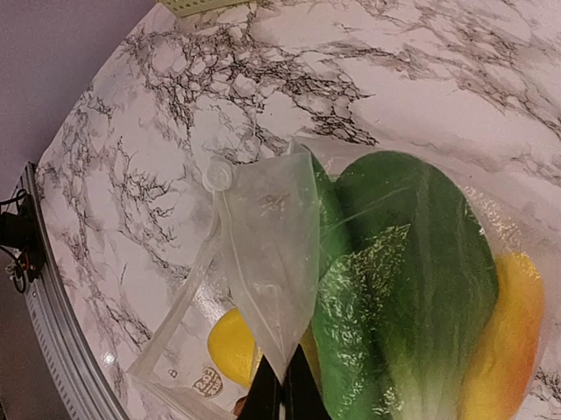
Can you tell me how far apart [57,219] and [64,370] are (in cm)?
24.3

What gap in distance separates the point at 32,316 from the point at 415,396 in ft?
1.874

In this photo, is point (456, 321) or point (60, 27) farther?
point (60, 27)

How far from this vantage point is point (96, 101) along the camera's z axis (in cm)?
45.6

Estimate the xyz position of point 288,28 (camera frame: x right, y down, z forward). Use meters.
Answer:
(0.019, -0.209, 0.310)

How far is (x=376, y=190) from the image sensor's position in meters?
0.155

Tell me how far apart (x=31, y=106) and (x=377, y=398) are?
74.8 cm

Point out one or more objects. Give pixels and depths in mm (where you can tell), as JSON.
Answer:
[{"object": "leafy green vegetable", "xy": [411, 289], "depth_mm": 133}, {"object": "zip-top bag", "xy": [263, 245]}]

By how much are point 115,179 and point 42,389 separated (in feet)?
1.282

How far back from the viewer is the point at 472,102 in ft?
0.680

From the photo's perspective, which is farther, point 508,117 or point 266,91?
point 266,91

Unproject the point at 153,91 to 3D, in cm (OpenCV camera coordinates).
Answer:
(-16.7, -16.3, 38.1)

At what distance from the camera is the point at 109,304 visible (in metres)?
0.311

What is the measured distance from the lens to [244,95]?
1.004 ft

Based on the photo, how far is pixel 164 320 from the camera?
26.9 centimetres

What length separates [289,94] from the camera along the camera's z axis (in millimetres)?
283

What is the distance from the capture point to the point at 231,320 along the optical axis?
0.637 ft

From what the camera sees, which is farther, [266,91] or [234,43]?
[234,43]
